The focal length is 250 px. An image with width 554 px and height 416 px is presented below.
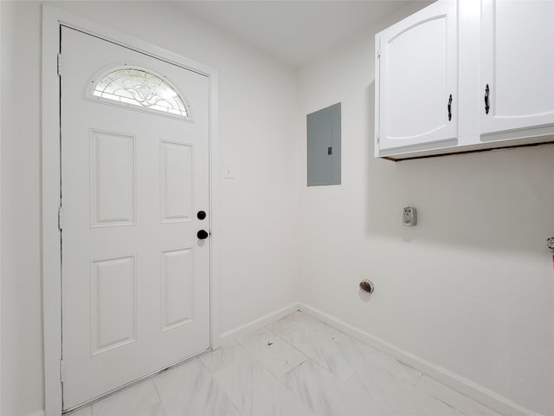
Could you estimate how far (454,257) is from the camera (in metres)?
1.51

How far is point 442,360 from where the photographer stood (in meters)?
1.56

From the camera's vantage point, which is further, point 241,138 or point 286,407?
point 241,138

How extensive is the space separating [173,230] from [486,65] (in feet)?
6.37

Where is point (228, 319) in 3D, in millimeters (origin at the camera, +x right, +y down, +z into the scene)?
(-396, 902, 1988)

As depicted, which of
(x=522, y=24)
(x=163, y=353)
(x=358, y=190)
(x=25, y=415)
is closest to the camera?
(x=522, y=24)

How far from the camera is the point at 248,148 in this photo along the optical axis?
210cm

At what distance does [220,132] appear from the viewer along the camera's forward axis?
1.91m

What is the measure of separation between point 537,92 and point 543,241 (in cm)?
73

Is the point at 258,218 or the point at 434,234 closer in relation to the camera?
the point at 434,234

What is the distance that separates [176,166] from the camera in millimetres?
1681

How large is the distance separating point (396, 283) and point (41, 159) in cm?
228

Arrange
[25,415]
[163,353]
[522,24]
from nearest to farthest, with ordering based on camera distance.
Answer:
[522,24], [25,415], [163,353]

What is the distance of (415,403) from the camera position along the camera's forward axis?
1.39 m

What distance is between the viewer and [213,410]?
1.35 meters

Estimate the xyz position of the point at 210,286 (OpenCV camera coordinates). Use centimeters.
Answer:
(-51, 60, 188)

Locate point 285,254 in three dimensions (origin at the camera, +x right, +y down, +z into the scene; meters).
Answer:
(0.08, 0.46, 2.44)

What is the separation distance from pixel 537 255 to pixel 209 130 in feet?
6.84

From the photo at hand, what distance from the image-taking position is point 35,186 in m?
1.24

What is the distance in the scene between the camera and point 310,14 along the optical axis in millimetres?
1751

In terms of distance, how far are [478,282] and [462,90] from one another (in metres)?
1.06

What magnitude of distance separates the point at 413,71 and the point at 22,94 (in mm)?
2024
